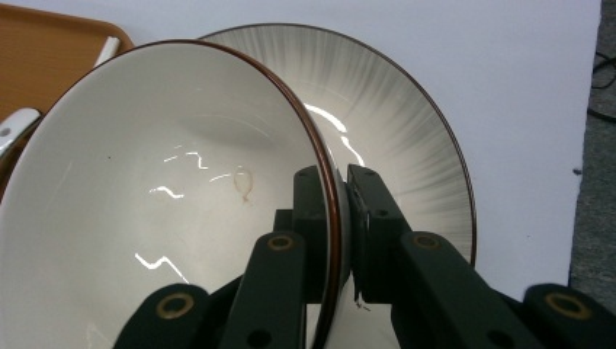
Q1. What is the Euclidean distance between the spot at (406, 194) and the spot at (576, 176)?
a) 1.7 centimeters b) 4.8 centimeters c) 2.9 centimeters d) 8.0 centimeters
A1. d) 8.0 centimeters

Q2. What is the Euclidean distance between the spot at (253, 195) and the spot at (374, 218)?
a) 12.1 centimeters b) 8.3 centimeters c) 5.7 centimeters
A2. b) 8.3 centimeters

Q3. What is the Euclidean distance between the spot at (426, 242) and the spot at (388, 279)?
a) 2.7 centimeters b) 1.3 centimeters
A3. b) 1.3 centimeters

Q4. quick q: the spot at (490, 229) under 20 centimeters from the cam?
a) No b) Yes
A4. b) Yes

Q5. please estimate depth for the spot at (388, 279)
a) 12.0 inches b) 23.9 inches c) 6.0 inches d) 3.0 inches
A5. d) 3.0 inches

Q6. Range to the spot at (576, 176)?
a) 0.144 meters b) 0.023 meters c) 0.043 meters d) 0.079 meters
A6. a) 0.144 meters

